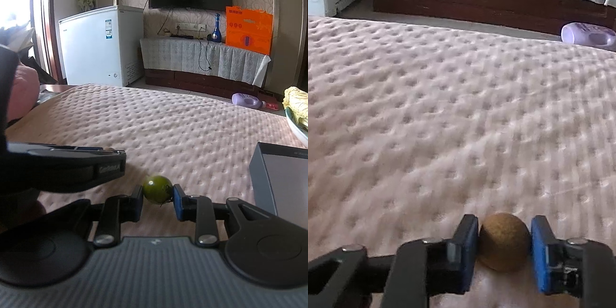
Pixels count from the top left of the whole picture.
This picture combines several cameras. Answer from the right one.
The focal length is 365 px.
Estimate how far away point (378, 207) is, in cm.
17.6
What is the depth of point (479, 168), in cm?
21.0
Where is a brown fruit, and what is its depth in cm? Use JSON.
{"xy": [504, 242], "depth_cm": 14.5}
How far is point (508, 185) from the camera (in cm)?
20.3
